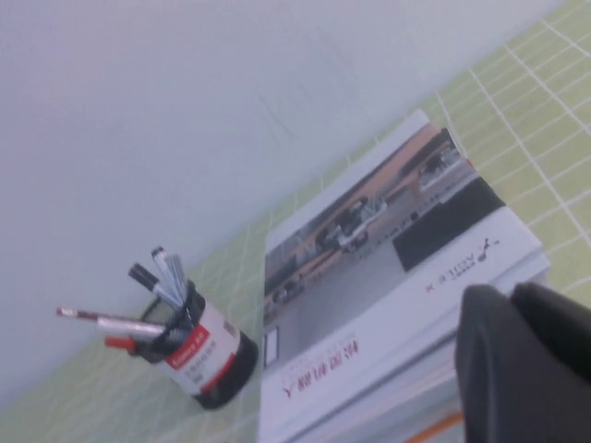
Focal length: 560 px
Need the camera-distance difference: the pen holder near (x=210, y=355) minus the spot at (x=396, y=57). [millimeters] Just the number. -180
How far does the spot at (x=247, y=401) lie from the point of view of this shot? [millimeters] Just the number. 529
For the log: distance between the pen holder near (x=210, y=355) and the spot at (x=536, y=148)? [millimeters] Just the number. 356
